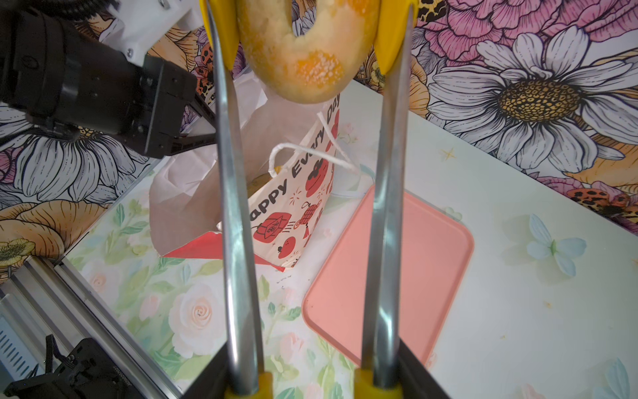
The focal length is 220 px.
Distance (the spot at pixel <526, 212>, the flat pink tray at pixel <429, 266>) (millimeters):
242
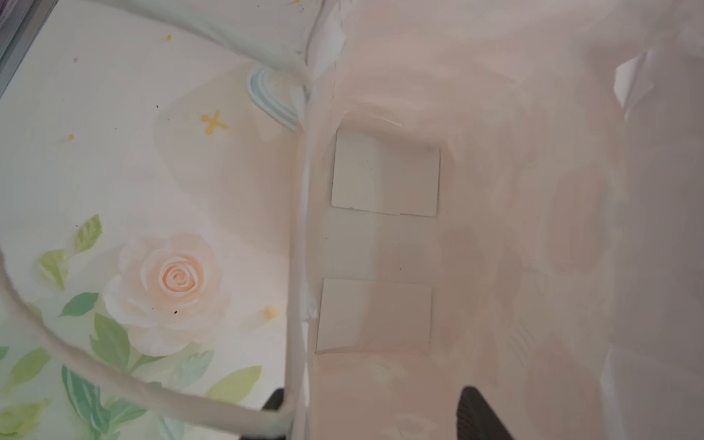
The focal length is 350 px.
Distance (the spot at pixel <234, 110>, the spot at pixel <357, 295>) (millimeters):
199
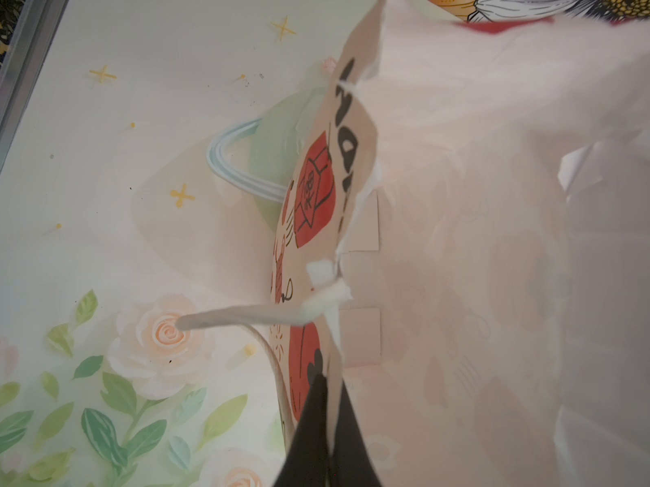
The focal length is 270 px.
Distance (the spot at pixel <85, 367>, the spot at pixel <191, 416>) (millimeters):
110
